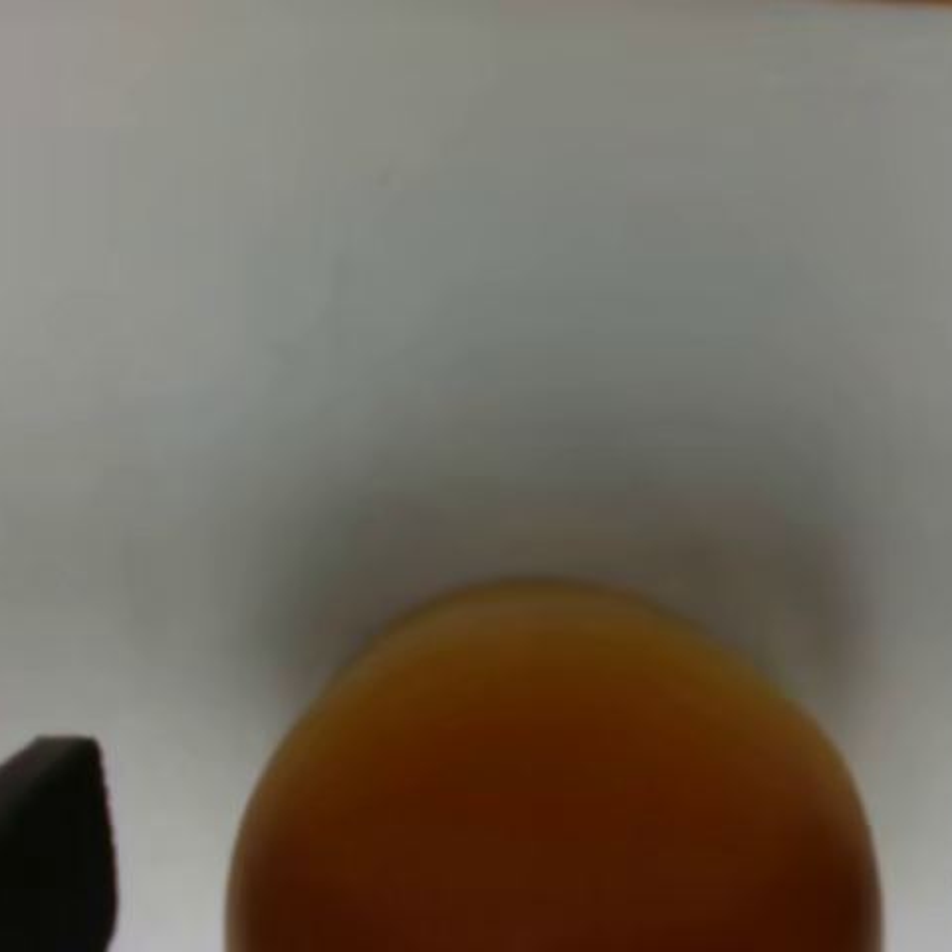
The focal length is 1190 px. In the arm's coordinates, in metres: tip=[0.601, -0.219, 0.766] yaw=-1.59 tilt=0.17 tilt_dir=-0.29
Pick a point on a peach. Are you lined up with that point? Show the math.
Peach: at (558, 780)
Spot straight below the gripper: (543, 791)
Offset right in the picture ≈ 0.001 m
Offset up in the picture ≈ 0.007 m
Picture right, in the arm's axes = (cos(yaw), sin(yaw)) = (cos(-1.59), sin(-1.59)) = (-0.019, -1.000)
Picture up, in the arm's axes = (-sin(yaw), cos(yaw)) = (1.000, -0.019)
Move = offset right × picture right + offset up × picture up = 0.001 × (-0.019, -1.000) + 0.007 × (1.000, -0.019) = (0.007, -0.001) m
Goal = tip + move = (0.601, -0.219) + (0.007, -0.001) = (0.608, -0.220) m
Length of the move = √(0.007² + (-0.001)²) = 0.007 m
Lined up (within 0.02 m)? 0.007 < 0.02, so yes
